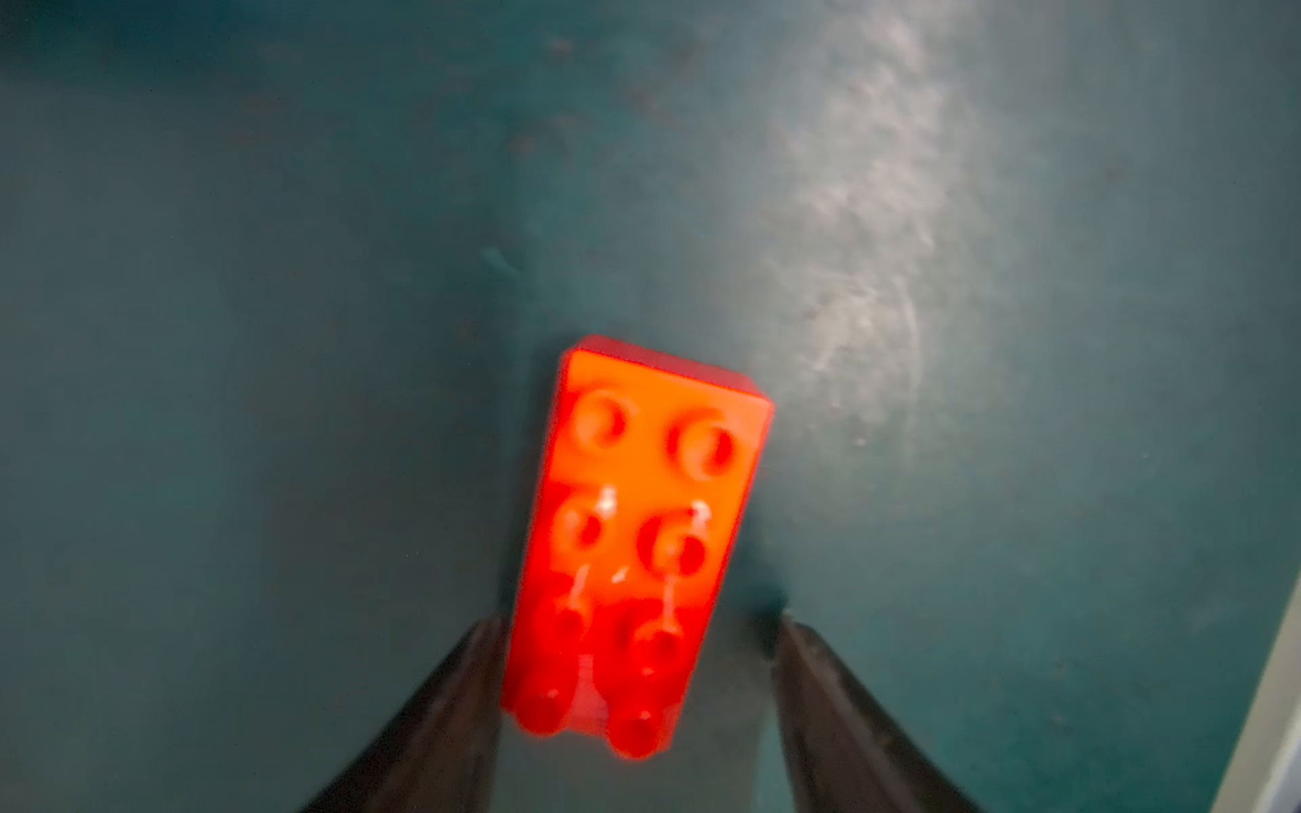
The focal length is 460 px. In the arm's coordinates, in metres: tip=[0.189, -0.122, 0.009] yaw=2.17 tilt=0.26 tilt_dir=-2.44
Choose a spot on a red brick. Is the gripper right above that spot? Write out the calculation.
Red brick: pixel (649, 505)
Spot straight below the gripper: (646, 654)
Gap right in the image ≈ 0.001 m
Gap up in the image ≈ 0.038 m
Image right, in the arm's axes = (cos(yaw), sin(yaw)) = (cos(2.17), sin(2.17)) = (-0.564, 0.826)
Image up, in the arm's axes = (-sin(yaw), cos(yaw)) = (-0.826, -0.564)
Move = gap right × image right + gap up × image up = 0.001 × (-0.564, 0.826) + 0.038 × (-0.826, -0.564) = (-0.032, -0.021) m
Target = tip + move = (0.189, -0.122) + (-0.032, -0.021) = (0.157, -0.143) m
Length of the move = √((-0.032)² + (-0.021)²) = 0.038 m
Lined up (within 0.02 m)? 0.038 ≥ 0.02, so no
